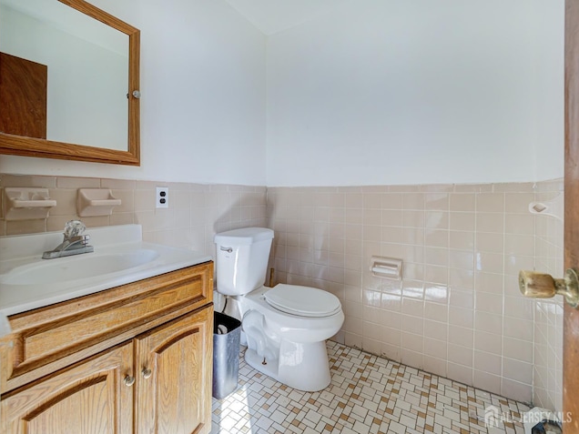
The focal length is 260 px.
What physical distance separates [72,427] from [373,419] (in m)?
1.20

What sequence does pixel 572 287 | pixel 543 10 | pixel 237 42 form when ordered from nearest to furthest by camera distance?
pixel 572 287, pixel 543 10, pixel 237 42

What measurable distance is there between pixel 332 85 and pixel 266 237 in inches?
46.0

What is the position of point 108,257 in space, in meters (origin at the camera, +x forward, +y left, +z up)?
(1.09, 0.74, -0.17)

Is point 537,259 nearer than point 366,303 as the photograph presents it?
Yes

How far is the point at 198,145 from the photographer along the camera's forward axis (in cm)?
162

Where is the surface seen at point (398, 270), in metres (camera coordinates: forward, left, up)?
(1.61, -0.66, -0.33)

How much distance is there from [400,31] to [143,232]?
6.24 feet

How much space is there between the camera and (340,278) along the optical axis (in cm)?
188

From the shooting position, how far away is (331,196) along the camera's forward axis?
1909mm

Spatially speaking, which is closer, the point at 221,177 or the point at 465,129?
the point at 465,129

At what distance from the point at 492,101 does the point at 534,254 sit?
82cm

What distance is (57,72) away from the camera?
1.05 m

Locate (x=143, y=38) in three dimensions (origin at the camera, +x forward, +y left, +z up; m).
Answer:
(1.32, 0.73, 0.89)

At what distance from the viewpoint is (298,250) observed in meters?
2.06

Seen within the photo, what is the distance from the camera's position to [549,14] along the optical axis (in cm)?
119

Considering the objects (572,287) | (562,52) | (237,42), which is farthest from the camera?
(237,42)

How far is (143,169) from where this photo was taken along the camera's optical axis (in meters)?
1.33

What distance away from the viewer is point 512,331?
4.56 feet

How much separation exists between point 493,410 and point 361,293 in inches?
33.3

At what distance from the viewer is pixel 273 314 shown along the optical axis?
4.71ft

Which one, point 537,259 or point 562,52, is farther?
point 537,259

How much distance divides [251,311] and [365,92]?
5.29ft
